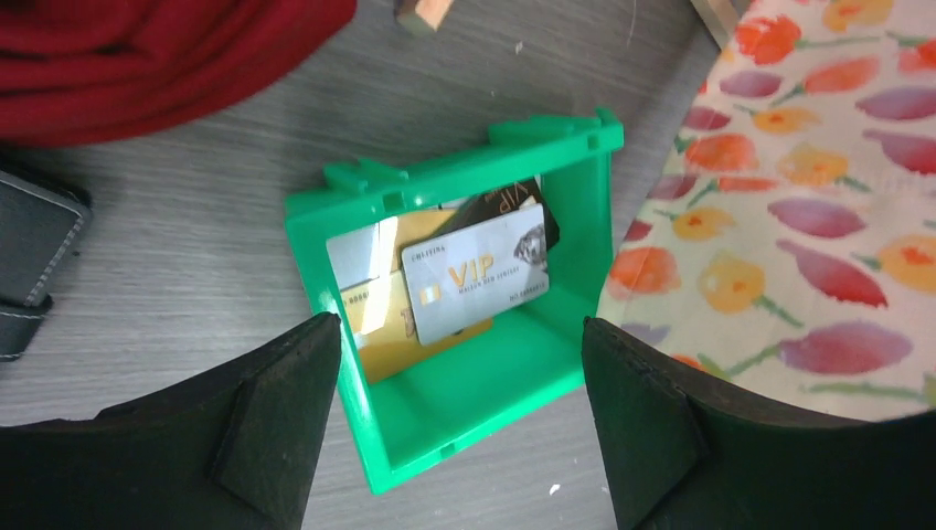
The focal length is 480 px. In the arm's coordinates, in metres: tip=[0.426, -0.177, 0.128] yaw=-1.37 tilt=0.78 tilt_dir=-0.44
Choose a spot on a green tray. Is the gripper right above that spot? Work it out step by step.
Green tray: pixel (421, 414)
Where the gripper would land: (365, 263)
Offset right in the picture ~ 0.011 m
Offset up in the picture ~ -0.066 m
Picture right, in the arm's axes = (cos(yaw), sin(yaw)) = (cos(-1.37), sin(-1.37)) = (0.199, -0.980)
Picture up, in the arm's axes = (-sin(yaw), cos(yaw)) = (0.980, 0.199)
Move = offset right * picture right + offset up * picture up = 0.011 * (0.199, -0.980) + (-0.066) * (0.980, 0.199) = (-0.062, -0.024) m
Target = tip + move = (0.426, -0.177) + (-0.062, -0.024) = (0.364, -0.201) m
Distance to move = sqrt((-0.062)**2 + (-0.024)**2) = 0.066 m
Lined up (within 0.02 m)? 0.066 >= 0.02, so no
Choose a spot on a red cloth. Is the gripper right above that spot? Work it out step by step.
Red cloth: pixel (121, 66)
Where the gripper would land: (365, 263)
Offset right in the picture ~ -0.079 m
Offset up in the picture ~ 0.077 m
Picture right, in the arm's axes = (cos(yaw), sin(yaw)) = (cos(-1.37), sin(-1.37)) = (0.199, -0.980)
Picture up, in the arm's axes = (-sin(yaw), cos(yaw)) = (0.980, 0.199)
Move = offset right * picture right + offset up * picture up = -0.079 * (0.199, -0.980) + 0.077 * (0.980, 0.199) = (0.060, 0.093) m
Target = tip + move = (0.426, -0.177) + (0.060, 0.093) = (0.486, -0.084) m
Distance to move = sqrt(0.060**2 + 0.093**2) = 0.111 m
Lined up (within 0.02 m)? 0.111 >= 0.02, so no
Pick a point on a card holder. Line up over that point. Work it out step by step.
Card holder: pixel (43, 209)
Where the gripper would land: (365, 263)
Offset right in the picture ~ -0.110 m
Offset up in the picture ~ 0.035 m
Picture right, in the arm's axes = (cos(yaw), sin(yaw)) = (cos(-1.37), sin(-1.37)) = (0.199, -0.980)
Picture up, in the arm's axes = (-sin(yaw), cos(yaw)) = (0.980, 0.199)
Move = offset right * picture right + offset up * picture up = -0.110 * (0.199, -0.980) + 0.035 * (0.980, 0.199) = (0.012, 0.115) m
Target = tip + move = (0.426, -0.177) + (0.012, 0.115) = (0.438, -0.062) m
Distance to move = sqrt(0.012**2 + 0.115**2) = 0.116 m
Lined up to begin with (within 0.02 m)? 0.116 >= 0.02, so no
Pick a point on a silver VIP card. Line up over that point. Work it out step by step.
Silver VIP card: pixel (476, 271)
Where the gripper would land: (365, 263)
Offset right in the picture ~ 0.058 m
Offset up in the picture ~ -0.011 m
Picture right, in the arm's axes = (cos(yaw), sin(yaw)) = (cos(-1.37), sin(-1.37)) = (0.199, -0.980)
Picture up, in the arm's axes = (-sin(yaw), cos(yaw)) = (0.980, 0.199)
Move = offset right * picture right + offset up * picture up = 0.058 * (0.199, -0.980) + (-0.011) * (0.980, 0.199) = (0.001, -0.059) m
Target = tip + move = (0.426, -0.177) + (0.001, -0.059) = (0.427, -0.236) m
Distance to move = sqrt(0.001**2 + (-0.059)**2) = 0.059 m
Lined up to begin with (within 0.02 m)? 0.059 >= 0.02, so no
